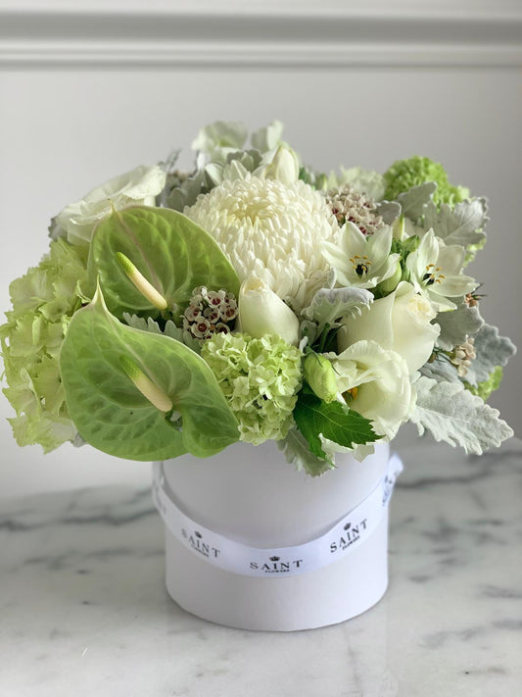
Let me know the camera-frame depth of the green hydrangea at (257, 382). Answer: Around 87.0cm.
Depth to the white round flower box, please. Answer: Around 99.1cm.
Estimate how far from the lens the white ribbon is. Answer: Around 99.1cm.
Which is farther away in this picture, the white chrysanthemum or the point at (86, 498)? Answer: The point at (86, 498).
